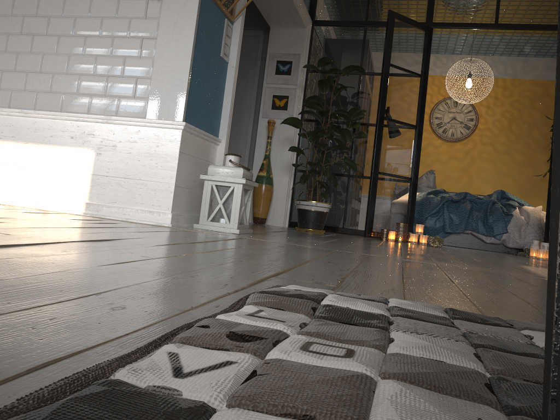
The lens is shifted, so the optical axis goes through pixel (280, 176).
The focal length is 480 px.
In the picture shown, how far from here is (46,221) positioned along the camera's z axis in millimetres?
2073

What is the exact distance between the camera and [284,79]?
5.41 meters

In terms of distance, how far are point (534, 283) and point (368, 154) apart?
3.43 meters

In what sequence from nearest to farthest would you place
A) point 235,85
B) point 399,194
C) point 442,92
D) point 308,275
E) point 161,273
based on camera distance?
point 161,273, point 308,275, point 235,85, point 399,194, point 442,92

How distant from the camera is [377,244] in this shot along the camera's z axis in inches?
147

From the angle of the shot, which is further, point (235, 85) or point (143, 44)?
point (235, 85)

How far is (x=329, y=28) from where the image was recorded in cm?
551

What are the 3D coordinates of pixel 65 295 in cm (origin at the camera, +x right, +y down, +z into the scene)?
(-32, 18, 72)

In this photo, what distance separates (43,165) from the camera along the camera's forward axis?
2954 mm

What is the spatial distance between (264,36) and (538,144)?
453cm

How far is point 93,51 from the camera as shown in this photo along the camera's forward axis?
9.58 ft

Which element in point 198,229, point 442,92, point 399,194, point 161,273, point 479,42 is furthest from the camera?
point 442,92

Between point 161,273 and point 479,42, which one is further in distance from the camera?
point 479,42

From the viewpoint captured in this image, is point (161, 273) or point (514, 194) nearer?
point (161, 273)

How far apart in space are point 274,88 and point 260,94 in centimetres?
35

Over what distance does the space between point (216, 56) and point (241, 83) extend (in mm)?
2825

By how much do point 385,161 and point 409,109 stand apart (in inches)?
25.2

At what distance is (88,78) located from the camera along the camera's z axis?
9.55 ft

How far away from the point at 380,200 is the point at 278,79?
1.79 meters

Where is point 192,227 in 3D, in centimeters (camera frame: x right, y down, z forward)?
(-54, 31, 295)

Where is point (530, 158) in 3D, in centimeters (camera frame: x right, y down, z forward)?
(378, -27, 732)

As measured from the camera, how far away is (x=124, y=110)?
9.27ft

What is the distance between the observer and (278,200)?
530cm
